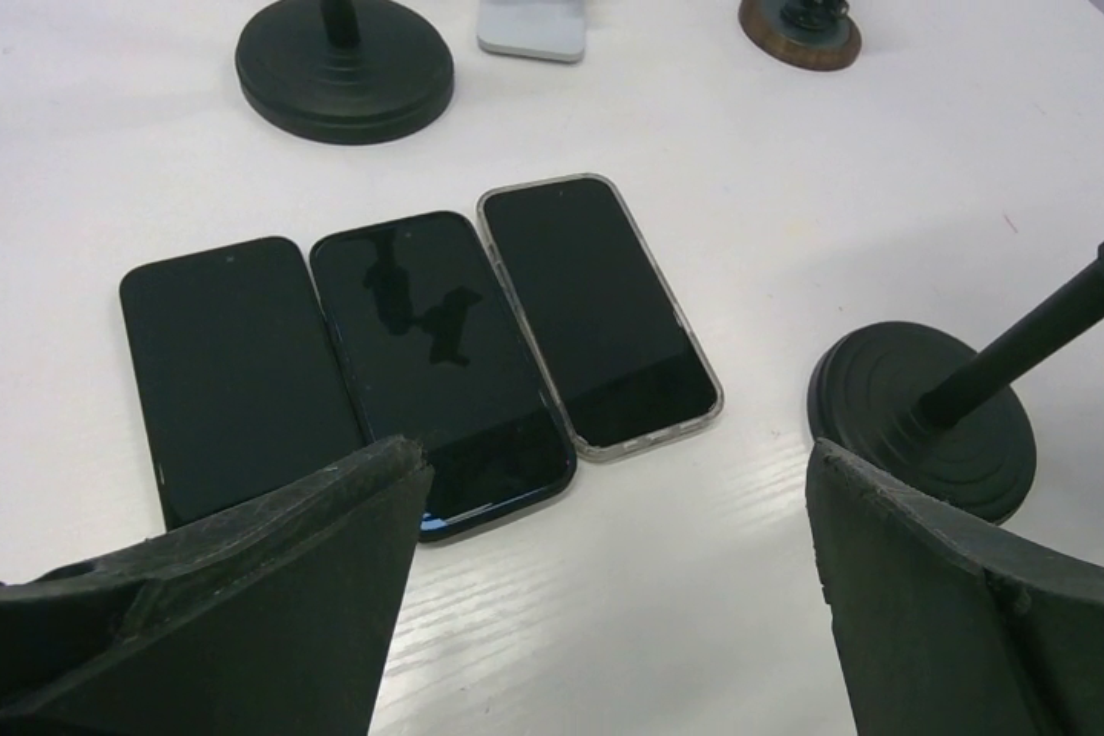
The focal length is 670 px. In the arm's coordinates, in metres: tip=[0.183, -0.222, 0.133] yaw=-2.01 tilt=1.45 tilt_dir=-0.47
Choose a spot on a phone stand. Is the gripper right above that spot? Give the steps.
Phone stand: at (341, 60)
Where the gripper would land: (557, 590)
Error right in the image ~ -0.135 m
Error up in the image ~ 0.261 m
Image right, in the arm's axes = (cos(yaw), sin(yaw)) = (cos(-2.01), sin(-2.01)) = (-0.425, -0.905)
Image up, in the arm's axes = (-sin(yaw), cos(yaw)) = (0.905, -0.425)
Move = error right * image right + error up * image up = -0.135 * (-0.425, -0.905) + 0.261 * (0.905, -0.425) = (0.294, 0.011) m
Goal = tip + move = (0.183, -0.222) + (0.294, 0.011) = (0.477, -0.211) m
Length of the move = sqrt(0.294**2 + 0.011**2) = 0.294 m
Lined up (within 0.02 m)? 0.294 >= 0.02, so no
